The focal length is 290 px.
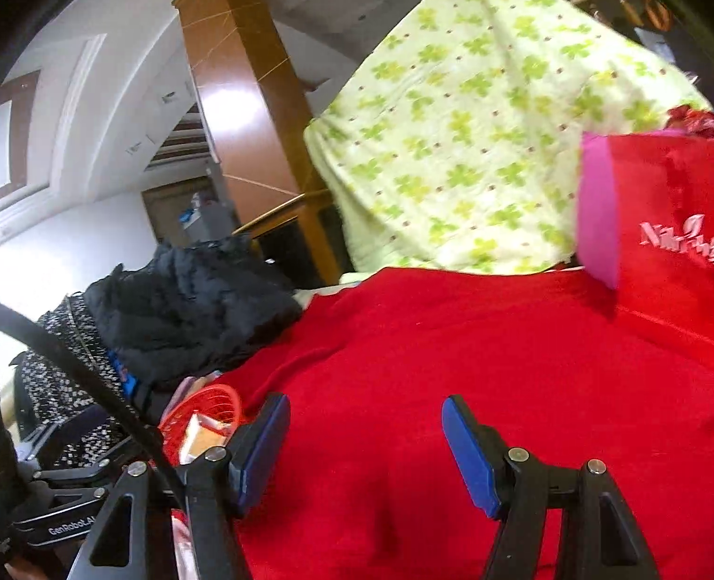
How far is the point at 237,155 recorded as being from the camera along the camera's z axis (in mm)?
1134

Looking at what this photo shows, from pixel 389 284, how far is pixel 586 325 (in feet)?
1.726

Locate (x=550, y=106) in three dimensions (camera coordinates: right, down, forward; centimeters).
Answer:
(54.3, -55.0, 56.9)

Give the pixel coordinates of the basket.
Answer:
(208, 411)

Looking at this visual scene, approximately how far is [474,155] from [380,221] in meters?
0.439

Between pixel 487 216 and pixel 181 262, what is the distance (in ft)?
3.316

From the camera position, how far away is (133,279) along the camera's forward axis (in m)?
0.749

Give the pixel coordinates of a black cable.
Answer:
[73,362]

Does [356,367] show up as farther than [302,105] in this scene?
No

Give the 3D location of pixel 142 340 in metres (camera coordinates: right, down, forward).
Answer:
(-0.542, 0.110, 0.575)

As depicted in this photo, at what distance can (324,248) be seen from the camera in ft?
3.849

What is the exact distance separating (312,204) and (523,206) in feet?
2.604

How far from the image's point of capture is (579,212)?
1.812 feet

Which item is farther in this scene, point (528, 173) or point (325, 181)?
point (325, 181)

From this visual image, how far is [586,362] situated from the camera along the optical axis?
13.12 inches

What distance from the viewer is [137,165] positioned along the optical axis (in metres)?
2.919

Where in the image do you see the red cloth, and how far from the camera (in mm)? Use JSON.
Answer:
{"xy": [452, 345], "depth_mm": 545}

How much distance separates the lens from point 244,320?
27.57 inches

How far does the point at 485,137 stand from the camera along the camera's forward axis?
87.8cm

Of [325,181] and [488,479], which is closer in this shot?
[488,479]
